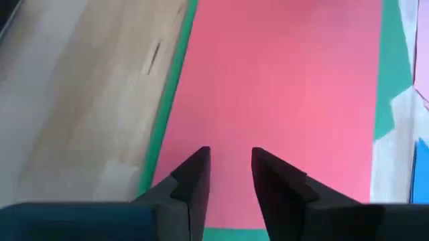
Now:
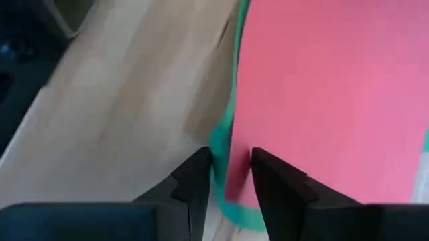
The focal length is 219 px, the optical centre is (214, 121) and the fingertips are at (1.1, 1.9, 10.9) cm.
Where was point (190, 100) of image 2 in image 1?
[125, 125]
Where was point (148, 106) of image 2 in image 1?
[79, 137]
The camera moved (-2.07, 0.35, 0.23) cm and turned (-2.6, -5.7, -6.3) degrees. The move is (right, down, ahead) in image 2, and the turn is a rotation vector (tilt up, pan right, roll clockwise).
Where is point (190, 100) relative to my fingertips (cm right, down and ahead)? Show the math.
Same point in image 1: (125, 125)
Lens distortion: small
Corrected for the turn = (125, 125) rotated by (2.6, 5.7, 6.3) degrees = (150, 107)
Parallax in x = 150 - 190 = -40 px
Pixels from centre = 150 - 214 = -64 px
Depth = (focal length * move right - pixels from centre * move ahead) / parallax = (219 * (-2.07) - (-64) * 0.23) / (-40) = (-453.33 - (-14.72)) / (-40) = -438.61 / (-40) = 11.0 cm
Right of the camera = (x - centre x) * depth / focal length = (190 - 214) * 11.0 / 219 = -1.2 cm
Down from the camera = (y - centre y) * depth / focal length = (100 - 121) * 11.0 / 219 = -1.1 cm
Offset = (right, down, depth) - fingertips = (-1.2, -1.1, 11.0) - (1.1, 1.9, 10.9) = (-2.3, -3.0, 0.1) cm
Between the fingers? no
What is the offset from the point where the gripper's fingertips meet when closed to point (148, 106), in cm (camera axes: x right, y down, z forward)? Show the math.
Same point in image 1: (79, 137)
Lens distortion: small
Corrected for the turn = (79, 137) rotated by (2.6, 5.7, 6.3) degrees = (107, 114)
Parallax in x = 107 - 148 = -41 px
Pixels from centre = 107 - 214 = -107 px
Depth = (focal length * move right - pixels from centre * move ahead) / parallax = (219 * (-2.07) - (-107) * 0.23) / (-41) = (-453.33 - (-24.61)) / (-41) = -428.72 / (-41) = 10.5 cm
Right of the camera = (x - centre x) * depth / focal length = (148 - 214) * 10.5 / 219 = -3.2 cm
Down from the camera = (y - centre y) * depth / focal length = (106 - 121) * 10.5 / 219 = -0.7 cm
Offset = (right, down, depth) - fingertips = (-3.2, -0.7, 10.5) - (1.1, 1.9, 10.9) = (-4.3, -2.6, -0.4) cm
Between the fingers? no
